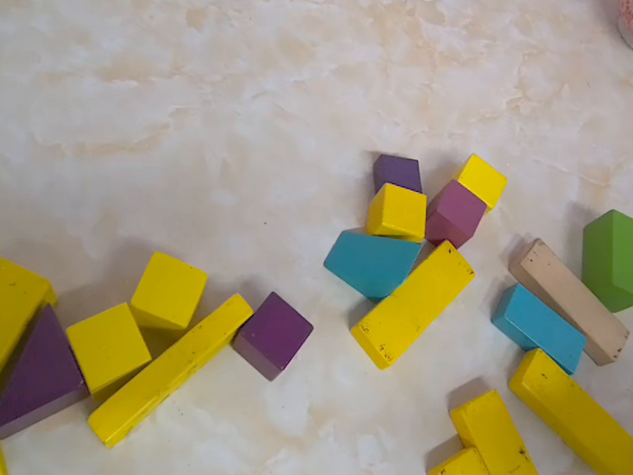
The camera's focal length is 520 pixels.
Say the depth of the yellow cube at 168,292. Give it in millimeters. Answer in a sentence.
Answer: Its depth is about 263 millimeters.
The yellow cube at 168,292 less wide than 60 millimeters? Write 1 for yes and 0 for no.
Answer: 1
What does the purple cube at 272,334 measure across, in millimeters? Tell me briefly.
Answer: Just about 35 millimeters.
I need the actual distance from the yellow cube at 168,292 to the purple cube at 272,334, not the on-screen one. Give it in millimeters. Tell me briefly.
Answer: 56 millimeters
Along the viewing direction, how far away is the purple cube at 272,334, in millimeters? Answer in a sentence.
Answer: It's roughly 274 millimeters from the lens.
